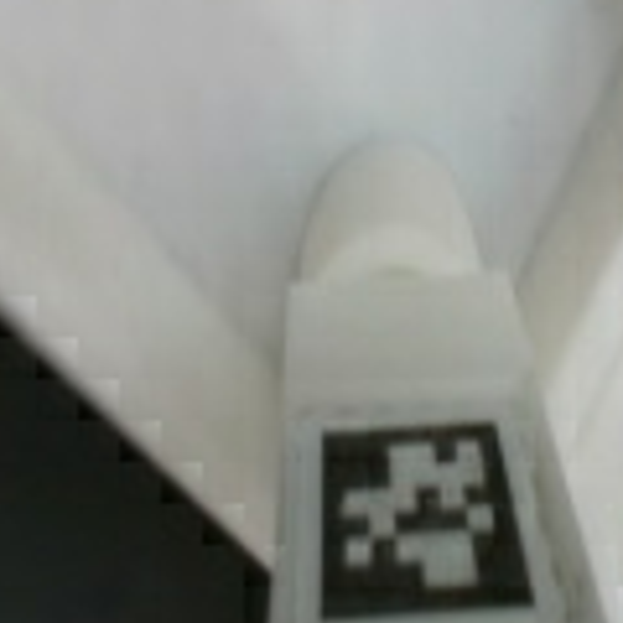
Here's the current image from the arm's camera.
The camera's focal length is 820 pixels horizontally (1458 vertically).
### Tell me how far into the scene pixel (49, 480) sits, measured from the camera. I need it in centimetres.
16.7 centimetres

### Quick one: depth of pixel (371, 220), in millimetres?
130 millimetres

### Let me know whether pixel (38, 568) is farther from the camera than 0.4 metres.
no

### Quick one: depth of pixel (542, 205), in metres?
0.145 metres

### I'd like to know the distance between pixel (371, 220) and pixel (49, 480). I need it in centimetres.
7.7 centimetres

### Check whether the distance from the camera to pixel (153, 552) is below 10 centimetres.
no

